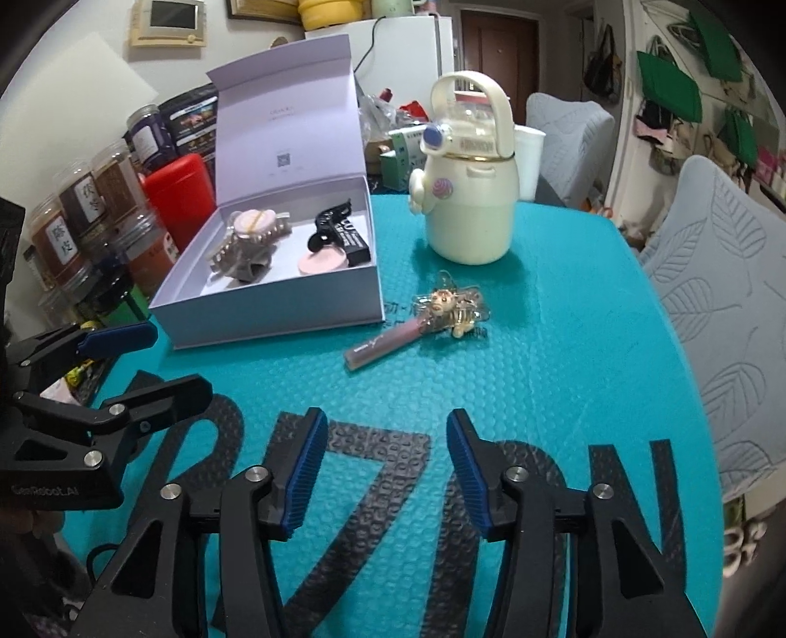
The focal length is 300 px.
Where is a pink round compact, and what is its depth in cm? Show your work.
Location: (331, 257)
Endpoints: (298, 266), (345, 254)
Span in the image = √((345 − 298)² + (266 − 254)²) = 49 px
True span ≈ 4.9 cm
Distance from the camera = focal length × true span ÷ span in the image = 300 × 4.9 ÷ 49 = 30.0 cm
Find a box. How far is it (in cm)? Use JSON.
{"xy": [288, 134], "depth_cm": 34.1}
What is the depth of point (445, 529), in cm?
14.6
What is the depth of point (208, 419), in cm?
20.4
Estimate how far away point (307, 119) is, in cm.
33.7
